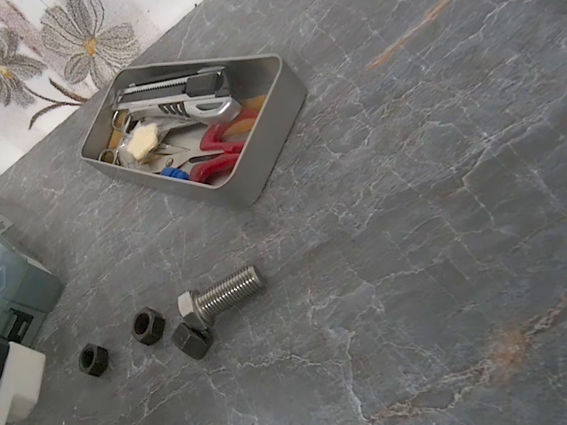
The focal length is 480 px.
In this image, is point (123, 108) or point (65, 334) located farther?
point (123, 108)

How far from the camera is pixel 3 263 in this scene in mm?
397

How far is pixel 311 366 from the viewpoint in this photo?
0.813ft

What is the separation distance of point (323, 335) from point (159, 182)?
0.165m

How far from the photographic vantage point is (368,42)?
1.061 feet

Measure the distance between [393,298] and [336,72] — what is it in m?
0.146

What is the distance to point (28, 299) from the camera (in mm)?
365

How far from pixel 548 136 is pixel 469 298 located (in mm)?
72

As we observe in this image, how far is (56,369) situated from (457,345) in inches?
11.38

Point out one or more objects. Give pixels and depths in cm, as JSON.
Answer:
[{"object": "screw", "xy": [223, 296], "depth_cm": 27.8}]

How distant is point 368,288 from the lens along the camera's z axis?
253 mm

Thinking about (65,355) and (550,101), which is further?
(65,355)

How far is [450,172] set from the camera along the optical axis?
0.260m

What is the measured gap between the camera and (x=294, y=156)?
315mm

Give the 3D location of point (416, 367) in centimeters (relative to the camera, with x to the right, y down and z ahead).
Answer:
(5.4, 6.4, 22.5)

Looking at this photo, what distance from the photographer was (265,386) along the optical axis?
25.5cm

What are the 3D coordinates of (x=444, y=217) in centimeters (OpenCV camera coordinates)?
(6.9, 0.4, 25.1)

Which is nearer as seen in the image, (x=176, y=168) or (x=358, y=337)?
(x=358, y=337)
